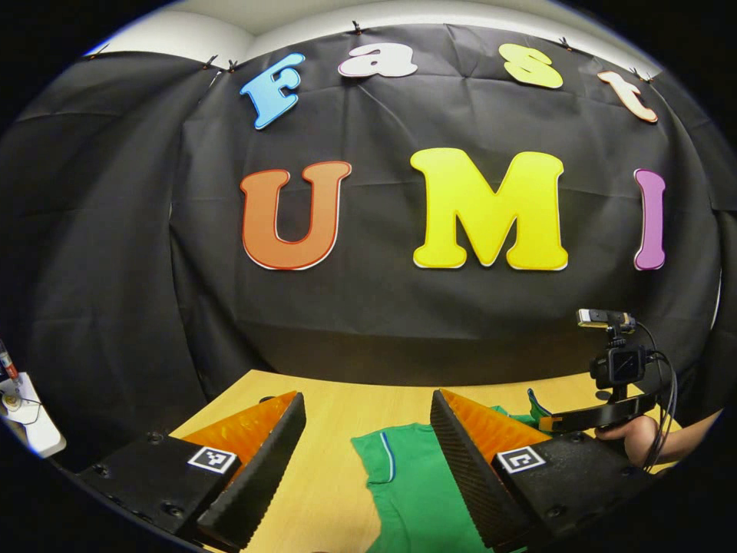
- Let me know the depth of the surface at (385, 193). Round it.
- The surface at (385, 193) lies at roughly 48 cm from the camera.
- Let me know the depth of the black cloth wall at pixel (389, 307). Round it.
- The black cloth wall at pixel (389, 307) lies at roughly 50 cm from the camera.
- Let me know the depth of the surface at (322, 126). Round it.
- The surface at (322, 126) lies at roughly 50 cm from the camera.
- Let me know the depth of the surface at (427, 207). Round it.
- The surface at (427, 207) lies at roughly 46 cm from the camera.
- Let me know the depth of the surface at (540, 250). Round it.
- The surface at (540, 250) lies at roughly 42 cm from the camera.
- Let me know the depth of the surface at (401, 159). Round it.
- The surface at (401, 159) lies at roughly 46 cm from the camera.
